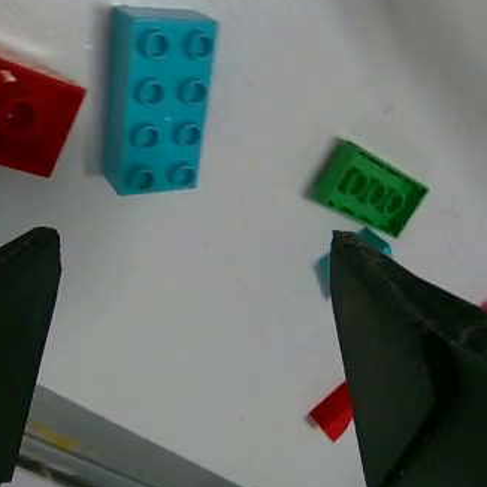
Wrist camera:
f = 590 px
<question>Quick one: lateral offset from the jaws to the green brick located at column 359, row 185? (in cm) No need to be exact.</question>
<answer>8 right</answer>
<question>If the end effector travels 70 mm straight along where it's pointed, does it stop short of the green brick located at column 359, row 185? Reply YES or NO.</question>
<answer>YES</answer>
